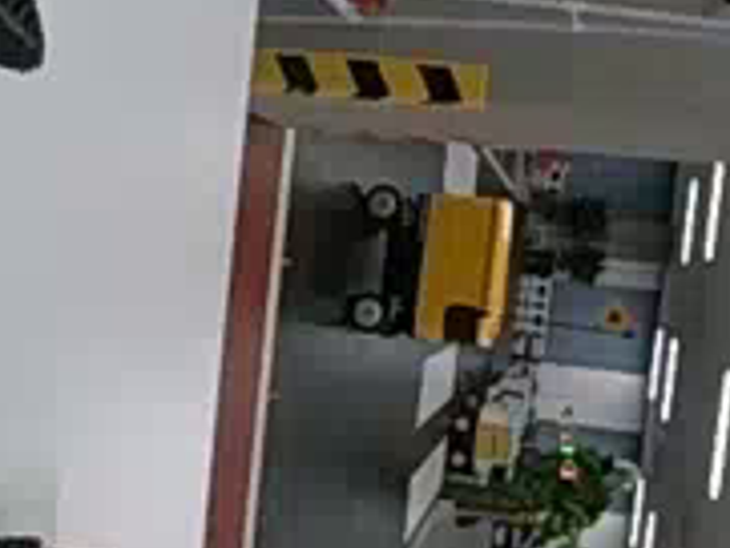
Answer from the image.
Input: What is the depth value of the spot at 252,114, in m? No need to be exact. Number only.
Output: 2.96
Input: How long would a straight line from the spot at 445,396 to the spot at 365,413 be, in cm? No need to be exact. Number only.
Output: 316
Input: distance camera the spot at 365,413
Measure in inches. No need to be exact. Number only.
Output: 200
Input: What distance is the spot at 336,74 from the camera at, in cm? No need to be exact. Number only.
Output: 232
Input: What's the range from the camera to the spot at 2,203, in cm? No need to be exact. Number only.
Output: 42
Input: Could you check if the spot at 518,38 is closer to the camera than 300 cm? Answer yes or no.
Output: Yes.
